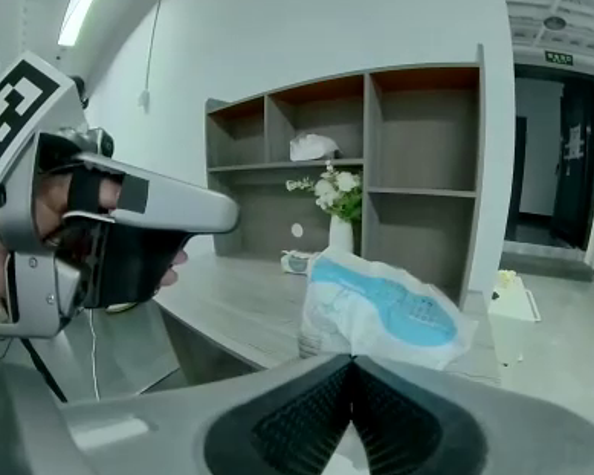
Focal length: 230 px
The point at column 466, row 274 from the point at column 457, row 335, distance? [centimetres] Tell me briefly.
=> Somewhere around 43.6 cm.
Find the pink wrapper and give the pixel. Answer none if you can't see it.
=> none
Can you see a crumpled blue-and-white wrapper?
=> Yes
